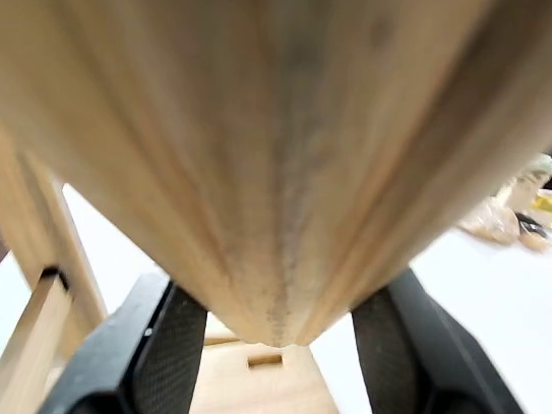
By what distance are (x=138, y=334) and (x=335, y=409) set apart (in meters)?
0.25

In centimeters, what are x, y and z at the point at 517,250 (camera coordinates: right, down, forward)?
(48.1, 8.7, 58.9)

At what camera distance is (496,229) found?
1.992ft

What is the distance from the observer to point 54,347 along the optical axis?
179mm

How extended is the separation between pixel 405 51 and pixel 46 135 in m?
0.05

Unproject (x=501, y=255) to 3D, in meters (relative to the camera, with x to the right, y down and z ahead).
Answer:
(0.430, 0.093, 0.565)

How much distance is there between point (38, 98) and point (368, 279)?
6.3cm

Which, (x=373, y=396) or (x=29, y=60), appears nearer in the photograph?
(x=29, y=60)

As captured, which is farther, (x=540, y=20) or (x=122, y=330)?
(x=122, y=330)

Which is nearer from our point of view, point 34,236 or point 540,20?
point 540,20

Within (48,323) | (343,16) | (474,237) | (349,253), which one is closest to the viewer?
(343,16)

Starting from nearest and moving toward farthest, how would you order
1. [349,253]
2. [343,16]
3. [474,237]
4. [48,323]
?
[343,16], [349,253], [48,323], [474,237]

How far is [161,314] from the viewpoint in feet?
0.21

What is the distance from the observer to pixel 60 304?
0.19 metres

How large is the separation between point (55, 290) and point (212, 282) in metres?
0.17

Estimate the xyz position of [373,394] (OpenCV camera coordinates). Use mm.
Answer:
(24, 47, 73)

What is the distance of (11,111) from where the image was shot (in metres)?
0.04

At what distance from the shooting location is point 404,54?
3.7cm

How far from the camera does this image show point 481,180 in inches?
1.89

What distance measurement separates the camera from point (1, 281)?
0.35m

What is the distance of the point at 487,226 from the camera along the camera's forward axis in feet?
2.00

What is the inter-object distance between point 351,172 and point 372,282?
1.27 inches

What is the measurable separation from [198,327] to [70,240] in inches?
5.96
